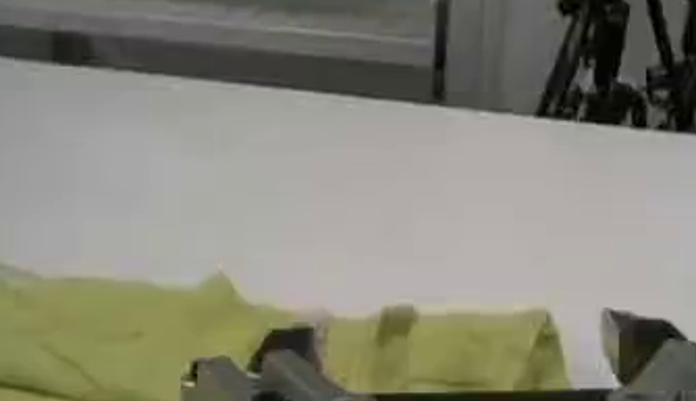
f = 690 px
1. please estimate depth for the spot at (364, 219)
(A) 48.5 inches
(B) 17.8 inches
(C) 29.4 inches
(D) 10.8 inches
(B)
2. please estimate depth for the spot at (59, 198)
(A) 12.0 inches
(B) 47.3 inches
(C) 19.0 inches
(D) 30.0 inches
(C)
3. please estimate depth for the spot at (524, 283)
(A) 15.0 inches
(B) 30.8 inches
(A)
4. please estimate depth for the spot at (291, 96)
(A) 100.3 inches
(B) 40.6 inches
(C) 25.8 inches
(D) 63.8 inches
(C)
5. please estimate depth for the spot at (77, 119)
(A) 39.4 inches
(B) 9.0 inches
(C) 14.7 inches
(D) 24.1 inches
(D)
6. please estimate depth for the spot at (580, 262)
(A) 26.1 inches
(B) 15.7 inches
(B)
